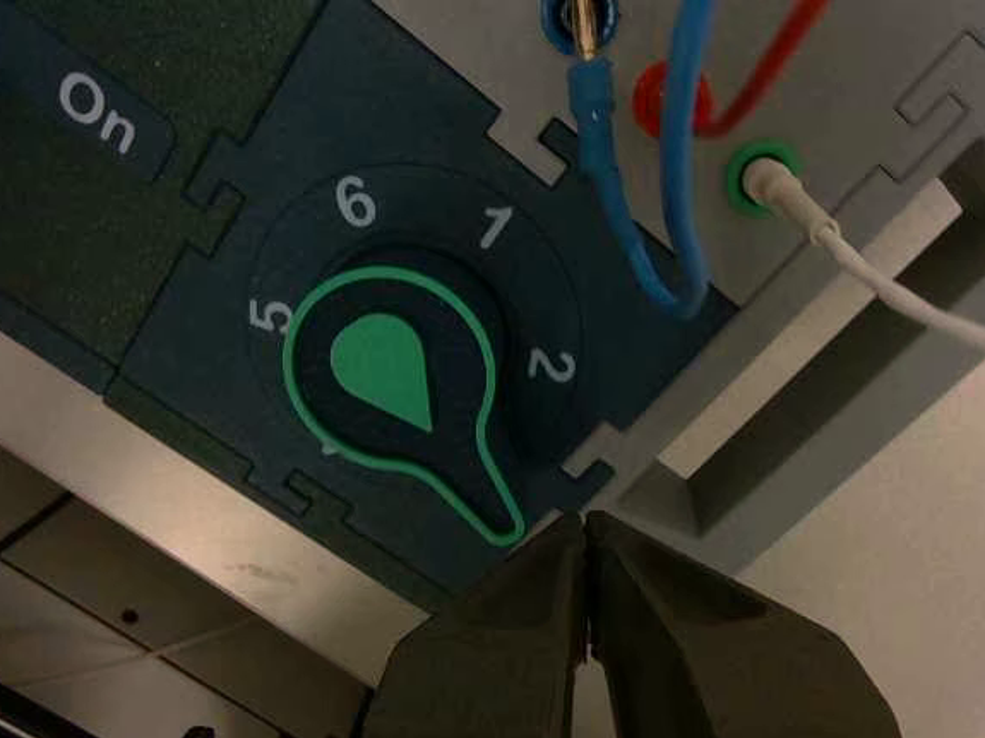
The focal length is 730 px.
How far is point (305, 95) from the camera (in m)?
0.141
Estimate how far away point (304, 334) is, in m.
0.139
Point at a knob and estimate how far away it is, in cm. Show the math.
Location: (391, 386)
Opposite edges: (298, 417), (497, 391)
Size in the image = √((497 - 298)² + (417 - 391)²) = 201 px
Real size ≈ 4.0 cm
Depth = focal length · real size / size in the image = 730 · 4.0 / 201 = 14.5 cm
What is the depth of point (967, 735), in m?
0.310
